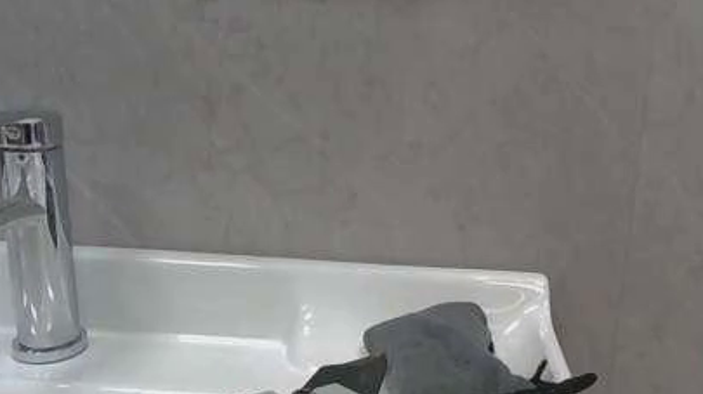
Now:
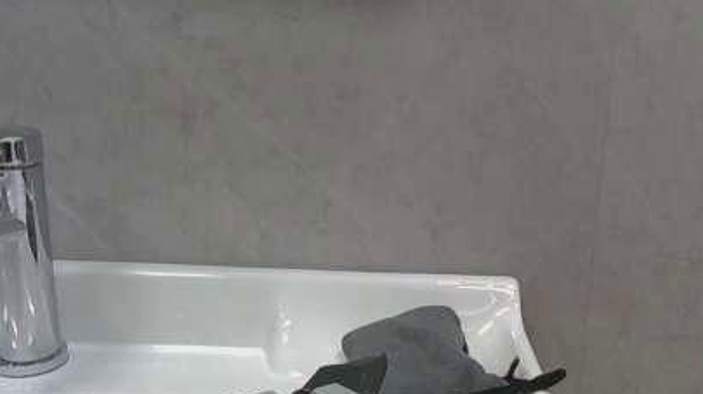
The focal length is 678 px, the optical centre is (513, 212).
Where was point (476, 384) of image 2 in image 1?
[501, 386]
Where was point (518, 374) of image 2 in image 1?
[545, 376]
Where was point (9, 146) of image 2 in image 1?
[28, 128]
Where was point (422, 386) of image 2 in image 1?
[445, 386]
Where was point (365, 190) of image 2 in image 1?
[391, 180]
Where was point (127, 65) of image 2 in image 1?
[151, 47]
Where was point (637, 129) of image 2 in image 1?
[677, 121]
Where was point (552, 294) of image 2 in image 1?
[583, 292]
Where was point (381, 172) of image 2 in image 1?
[407, 162]
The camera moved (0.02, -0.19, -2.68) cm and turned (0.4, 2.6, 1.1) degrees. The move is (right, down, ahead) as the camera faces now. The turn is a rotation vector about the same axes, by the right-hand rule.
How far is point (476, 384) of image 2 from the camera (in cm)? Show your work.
In image 1: (501, 386)
Lens distortion: small
With the camera's turn undone = (501, 386) rotated by (-0.4, -2.6, -1.1) degrees = (474, 392)
Shift in y = 392 - 384 = 8 px, too small to triangulate
Depth by eye ≈ 48.4 cm
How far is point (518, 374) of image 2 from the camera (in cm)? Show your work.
In image 1: (545, 376)
Lens distortion: small
With the camera's turn undone = (545, 376) rotated by (-0.4, -2.6, -1.1) degrees = (517, 380)
Shift in y = 380 - 374 = 6 px, too small to triangulate
Depth by eye ≈ 52.7 cm
